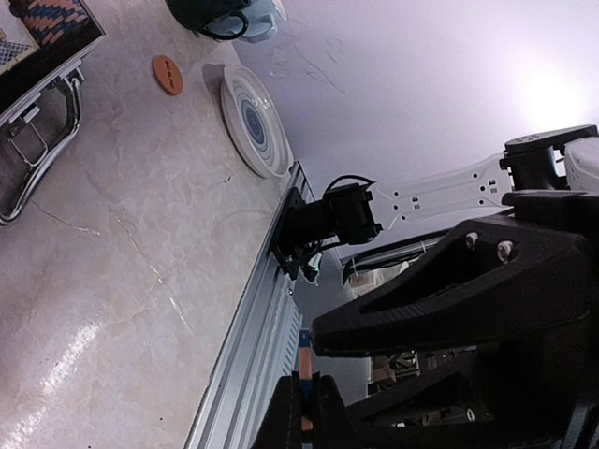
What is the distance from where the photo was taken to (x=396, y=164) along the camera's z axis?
27.07 inches

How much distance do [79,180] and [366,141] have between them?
1.914 feet

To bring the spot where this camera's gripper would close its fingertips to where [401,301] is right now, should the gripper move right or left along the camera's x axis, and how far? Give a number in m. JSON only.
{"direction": "right", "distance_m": 0.029}

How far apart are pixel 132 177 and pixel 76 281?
9.9 cm

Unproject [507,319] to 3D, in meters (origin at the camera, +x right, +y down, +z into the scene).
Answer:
(0.051, 0.023, 0.069)

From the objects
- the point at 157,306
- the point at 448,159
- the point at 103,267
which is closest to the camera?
the point at 103,267

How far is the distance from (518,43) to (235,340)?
736 mm

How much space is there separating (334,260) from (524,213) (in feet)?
2.187

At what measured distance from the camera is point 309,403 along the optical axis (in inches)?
3.14

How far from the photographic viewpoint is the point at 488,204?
0.362 meters

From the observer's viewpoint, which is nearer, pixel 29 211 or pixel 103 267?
pixel 29 211

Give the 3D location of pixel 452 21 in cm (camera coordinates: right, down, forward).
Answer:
(29.6, -39.8, 51.3)

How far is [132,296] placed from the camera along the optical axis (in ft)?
0.657

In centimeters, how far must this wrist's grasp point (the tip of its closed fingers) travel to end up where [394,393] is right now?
4.3

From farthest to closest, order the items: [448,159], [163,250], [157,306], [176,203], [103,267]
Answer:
[448,159] > [176,203] > [163,250] > [157,306] > [103,267]

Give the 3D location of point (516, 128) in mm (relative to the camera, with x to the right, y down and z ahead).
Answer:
(476, -213, 603)

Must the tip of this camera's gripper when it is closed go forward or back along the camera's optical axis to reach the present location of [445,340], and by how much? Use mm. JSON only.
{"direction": "back", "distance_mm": 20}

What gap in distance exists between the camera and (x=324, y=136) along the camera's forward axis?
0.676 m

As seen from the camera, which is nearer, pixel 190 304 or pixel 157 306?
pixel 157 306

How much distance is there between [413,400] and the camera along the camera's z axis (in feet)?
0.359

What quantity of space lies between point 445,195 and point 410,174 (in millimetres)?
315

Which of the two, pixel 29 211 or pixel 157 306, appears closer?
pixel 29 211

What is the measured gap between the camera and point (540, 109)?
571 millimetres

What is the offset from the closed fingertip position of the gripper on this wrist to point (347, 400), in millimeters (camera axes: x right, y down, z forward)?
(88, 283, 470)

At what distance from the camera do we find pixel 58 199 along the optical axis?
161mm

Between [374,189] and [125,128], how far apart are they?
0.324 meters

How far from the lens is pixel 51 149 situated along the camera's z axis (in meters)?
0.152
